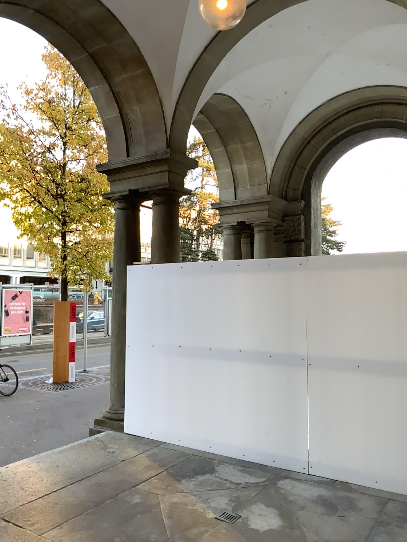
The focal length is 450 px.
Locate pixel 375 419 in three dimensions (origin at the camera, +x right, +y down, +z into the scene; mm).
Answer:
(1539, 1376, 4012)

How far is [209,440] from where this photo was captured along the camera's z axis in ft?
16.0

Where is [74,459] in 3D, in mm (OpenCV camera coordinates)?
(-1323, 2003, 4633)

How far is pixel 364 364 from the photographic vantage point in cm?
411

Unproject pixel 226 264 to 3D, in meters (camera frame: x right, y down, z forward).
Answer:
(0.27, 0.00, 4.97)

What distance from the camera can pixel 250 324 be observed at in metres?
4.79

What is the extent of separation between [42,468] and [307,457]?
2.59 meters

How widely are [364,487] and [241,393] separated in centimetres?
142

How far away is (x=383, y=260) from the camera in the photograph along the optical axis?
4.10 metres

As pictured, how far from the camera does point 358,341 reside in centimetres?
416

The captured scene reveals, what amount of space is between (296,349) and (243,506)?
60.3 inches

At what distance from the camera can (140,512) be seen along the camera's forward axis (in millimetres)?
3471

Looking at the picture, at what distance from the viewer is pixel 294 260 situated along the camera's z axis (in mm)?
4590

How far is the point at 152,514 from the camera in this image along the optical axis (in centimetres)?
344

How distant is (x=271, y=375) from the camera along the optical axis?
461 centimetres
